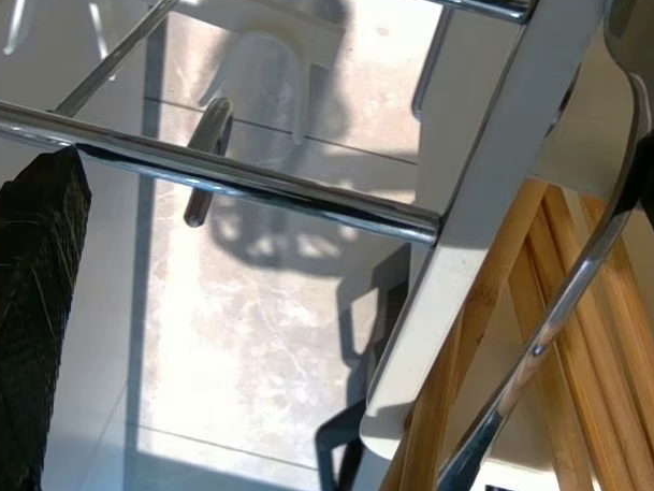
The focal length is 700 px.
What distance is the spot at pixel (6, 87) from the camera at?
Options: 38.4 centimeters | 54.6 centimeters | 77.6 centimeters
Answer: 38.4 centimeters
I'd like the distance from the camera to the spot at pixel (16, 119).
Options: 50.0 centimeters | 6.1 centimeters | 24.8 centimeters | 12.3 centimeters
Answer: 12.3 centimeters
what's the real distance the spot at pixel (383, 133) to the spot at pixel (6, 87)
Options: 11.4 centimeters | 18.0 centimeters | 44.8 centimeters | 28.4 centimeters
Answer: 44.8 centimeters
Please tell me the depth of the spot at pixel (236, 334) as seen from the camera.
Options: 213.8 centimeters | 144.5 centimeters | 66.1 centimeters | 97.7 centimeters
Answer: 97.7 centimeters
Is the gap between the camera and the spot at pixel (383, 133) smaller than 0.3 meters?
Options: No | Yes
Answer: No
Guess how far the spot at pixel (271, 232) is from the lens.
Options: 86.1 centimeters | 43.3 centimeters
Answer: 86.1 centimeters
